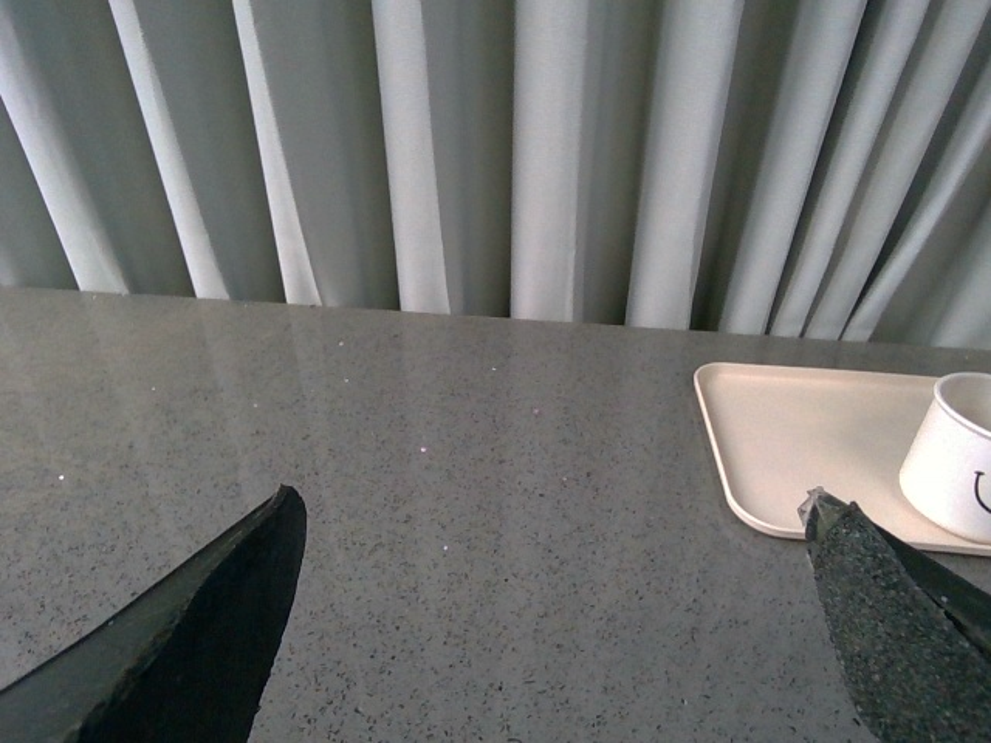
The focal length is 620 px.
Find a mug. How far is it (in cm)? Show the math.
Position in the image: (945, 475)
Opposite edges: (945, 376), (945, 528)
Span in pixels = 528 − 376 = 152 px
Actual span ≈ 10.3 cm
Distance = focal length × actual span / span in pixels = 620 × 10.3 / 152 = 42.0 cm
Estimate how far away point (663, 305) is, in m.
0.673
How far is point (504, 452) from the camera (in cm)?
49.0
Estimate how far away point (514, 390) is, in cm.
57.2
